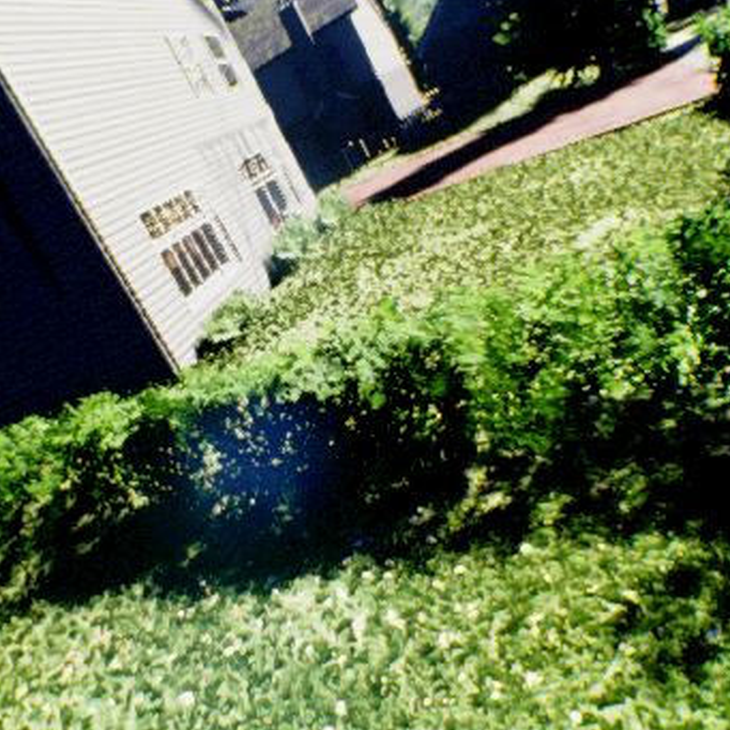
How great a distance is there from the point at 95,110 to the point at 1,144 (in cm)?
195

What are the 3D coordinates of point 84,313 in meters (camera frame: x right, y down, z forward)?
(-4.81, -0.89, 11.12)

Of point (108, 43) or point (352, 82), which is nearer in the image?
point (108, 43)

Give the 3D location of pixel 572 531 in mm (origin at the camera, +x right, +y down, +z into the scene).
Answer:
(1430, 1162, 5211)

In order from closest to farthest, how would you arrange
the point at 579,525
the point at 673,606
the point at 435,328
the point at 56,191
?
the point at 673,606
the point at 579,525
the point at 435,328
the point at 56,191

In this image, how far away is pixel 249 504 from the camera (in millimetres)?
7160

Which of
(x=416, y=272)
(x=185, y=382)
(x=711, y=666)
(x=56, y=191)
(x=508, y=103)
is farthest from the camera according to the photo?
(x=508, y=103)

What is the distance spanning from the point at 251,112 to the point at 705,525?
16055mm

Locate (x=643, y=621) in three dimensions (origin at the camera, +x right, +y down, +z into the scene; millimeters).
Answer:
(1573, 1470, 4352)

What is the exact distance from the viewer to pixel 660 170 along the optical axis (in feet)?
43.6

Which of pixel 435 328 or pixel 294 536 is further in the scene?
pixel 294 536

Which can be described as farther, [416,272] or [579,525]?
[416,272]

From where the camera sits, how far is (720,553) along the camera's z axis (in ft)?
15.4

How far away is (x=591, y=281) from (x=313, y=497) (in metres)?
3.18

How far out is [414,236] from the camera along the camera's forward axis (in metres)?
14.6

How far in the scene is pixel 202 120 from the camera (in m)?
15.0

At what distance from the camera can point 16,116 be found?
9.63 m

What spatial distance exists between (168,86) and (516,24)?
18.1 metres

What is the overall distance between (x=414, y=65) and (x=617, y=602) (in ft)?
197

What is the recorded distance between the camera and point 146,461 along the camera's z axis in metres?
7.09

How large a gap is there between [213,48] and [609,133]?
1072 cm

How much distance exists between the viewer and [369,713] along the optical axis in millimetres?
4400

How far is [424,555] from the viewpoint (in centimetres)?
560
